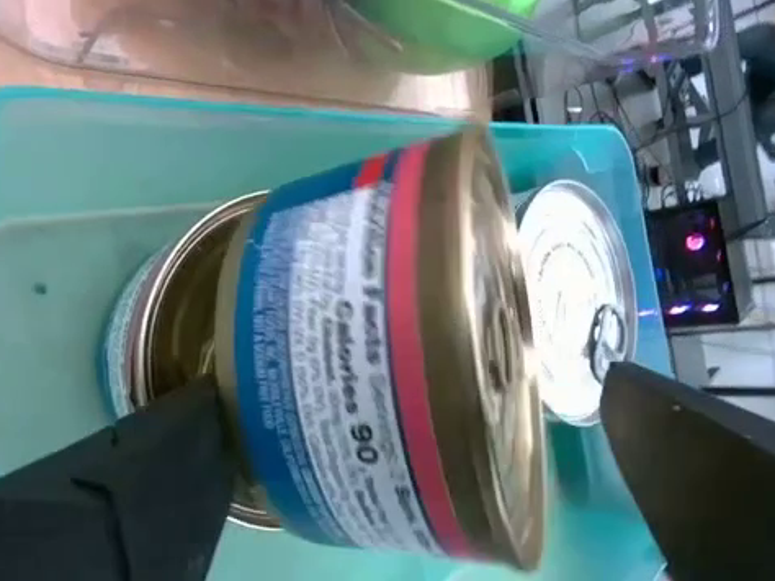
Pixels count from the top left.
To move the silver-lidded can at column 159, row 344 to the centre of the picture, should it be slid right or left?
=> right
If you traced a finger across the picture starting from its right side, would it hit the small can at column 373, row 315 after the silver-lidded can at column 159, row 344?
=> no
